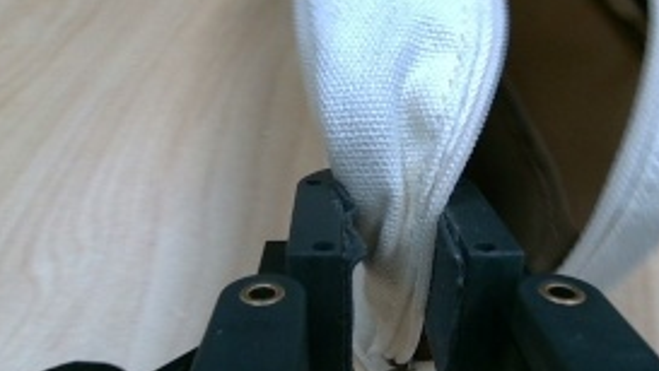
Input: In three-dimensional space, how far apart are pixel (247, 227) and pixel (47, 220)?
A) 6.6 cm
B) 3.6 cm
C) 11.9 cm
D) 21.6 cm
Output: A) 6.6 cm
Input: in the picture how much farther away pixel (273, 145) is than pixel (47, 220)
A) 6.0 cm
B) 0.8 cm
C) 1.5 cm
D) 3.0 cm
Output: D) 3.0 cm
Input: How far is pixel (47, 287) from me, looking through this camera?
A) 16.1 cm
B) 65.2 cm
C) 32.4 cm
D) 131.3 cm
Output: A) 16.1 cm
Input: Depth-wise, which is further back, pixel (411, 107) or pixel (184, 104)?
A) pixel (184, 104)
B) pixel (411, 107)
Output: A) pixel (184, 104)
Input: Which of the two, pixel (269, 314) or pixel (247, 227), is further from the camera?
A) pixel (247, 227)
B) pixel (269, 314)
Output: A) pixel (247, 227)
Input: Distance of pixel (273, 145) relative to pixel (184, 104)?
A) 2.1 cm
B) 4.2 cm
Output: B) 4.2 cm
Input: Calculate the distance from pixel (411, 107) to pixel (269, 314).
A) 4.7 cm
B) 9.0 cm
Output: A) 4.7 cm
